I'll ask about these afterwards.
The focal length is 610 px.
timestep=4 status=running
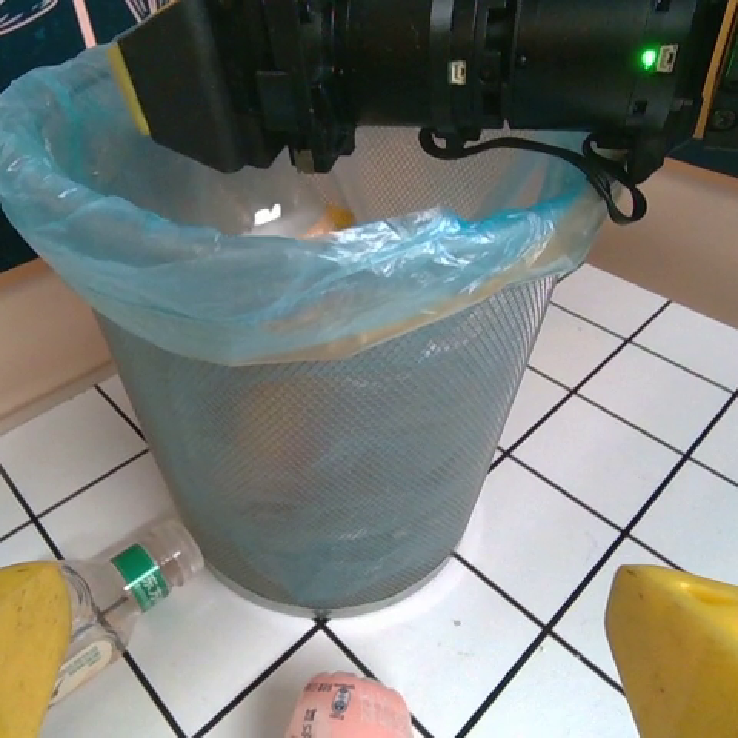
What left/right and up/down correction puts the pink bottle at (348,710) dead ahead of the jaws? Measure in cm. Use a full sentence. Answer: Getting the TCP in line with the pink bottle at (348,710) takes 0.7 cm right and 19.5 cm down.
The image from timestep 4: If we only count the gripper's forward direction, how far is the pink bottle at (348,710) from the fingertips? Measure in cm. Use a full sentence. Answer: Moving straight along its axis, the tool tip reaches the level of the pink bottle at (348,710) after 11.4 cm.
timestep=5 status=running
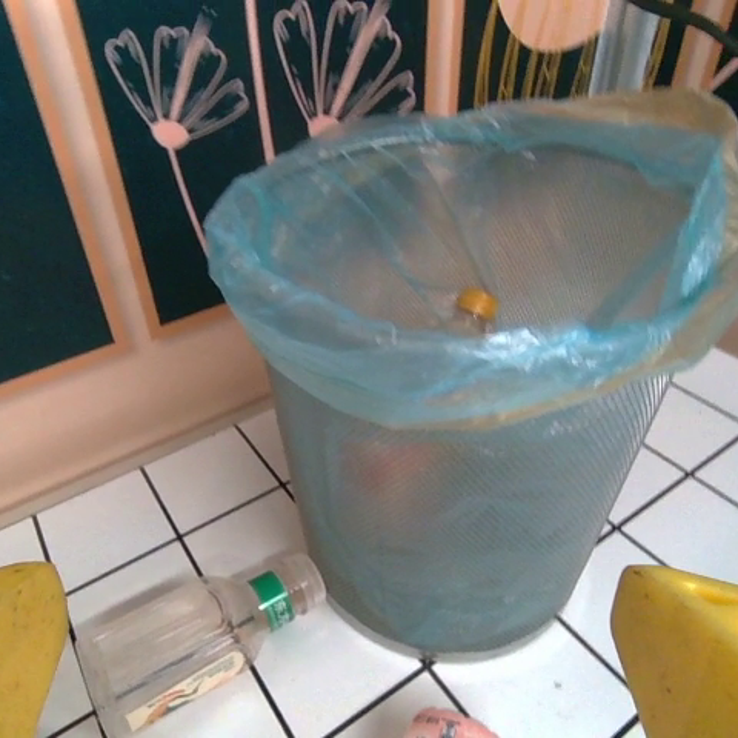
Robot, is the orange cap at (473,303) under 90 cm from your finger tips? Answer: yes
